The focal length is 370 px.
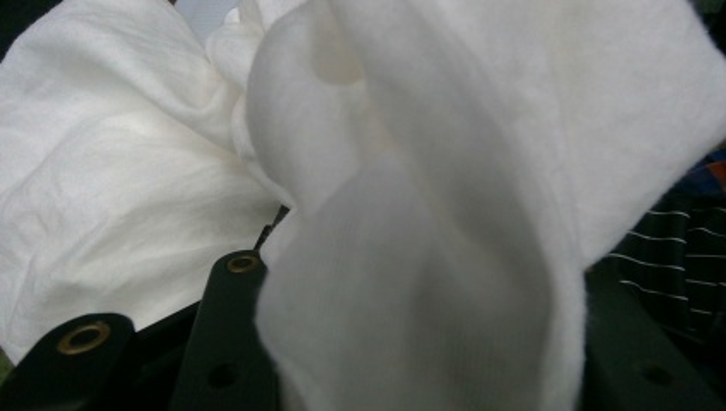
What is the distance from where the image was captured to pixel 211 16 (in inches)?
19.50

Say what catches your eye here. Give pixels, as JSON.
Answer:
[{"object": "cloth", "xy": [428, 172]}]

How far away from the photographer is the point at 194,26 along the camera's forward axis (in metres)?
0.493
